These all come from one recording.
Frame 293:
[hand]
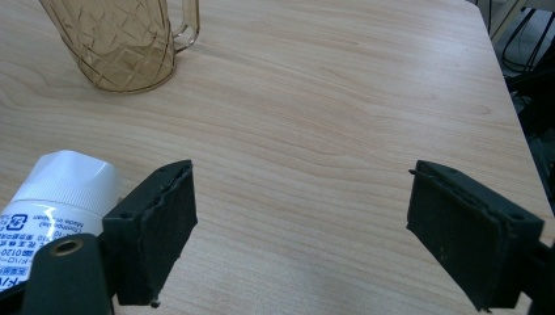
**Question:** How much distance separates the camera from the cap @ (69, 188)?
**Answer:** 0.117 meters

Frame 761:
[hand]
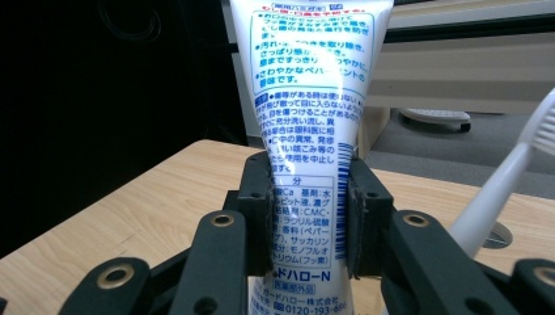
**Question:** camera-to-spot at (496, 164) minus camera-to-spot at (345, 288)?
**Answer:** 1.168 meters

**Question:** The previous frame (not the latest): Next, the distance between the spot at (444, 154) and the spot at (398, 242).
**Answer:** 0.081 meters

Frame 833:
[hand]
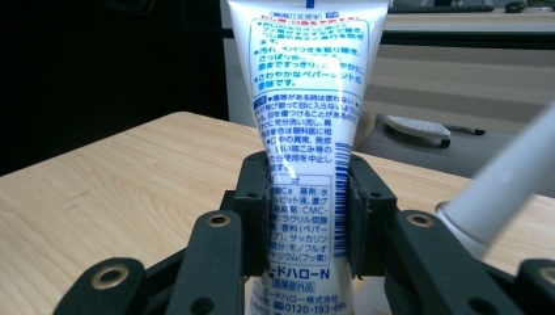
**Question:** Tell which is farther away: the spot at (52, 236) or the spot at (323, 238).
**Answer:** The spot at (52, 236)

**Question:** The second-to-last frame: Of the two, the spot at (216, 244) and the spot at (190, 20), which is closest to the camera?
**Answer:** The spot at (216, 244)

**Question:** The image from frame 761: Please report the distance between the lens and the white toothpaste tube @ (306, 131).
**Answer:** 0.085 meters

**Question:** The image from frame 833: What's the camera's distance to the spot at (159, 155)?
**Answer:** 0.444 meters

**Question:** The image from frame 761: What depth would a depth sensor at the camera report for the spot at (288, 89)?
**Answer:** 0.086 meters

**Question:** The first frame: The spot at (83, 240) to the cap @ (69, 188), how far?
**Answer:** 0.071 meters

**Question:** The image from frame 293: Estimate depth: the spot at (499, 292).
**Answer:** 0.065 meters

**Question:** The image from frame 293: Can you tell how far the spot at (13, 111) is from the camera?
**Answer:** 0.194 meters

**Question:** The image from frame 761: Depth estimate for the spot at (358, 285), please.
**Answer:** 0.278 meters

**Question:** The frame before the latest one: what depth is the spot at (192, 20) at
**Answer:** 1.283 meters

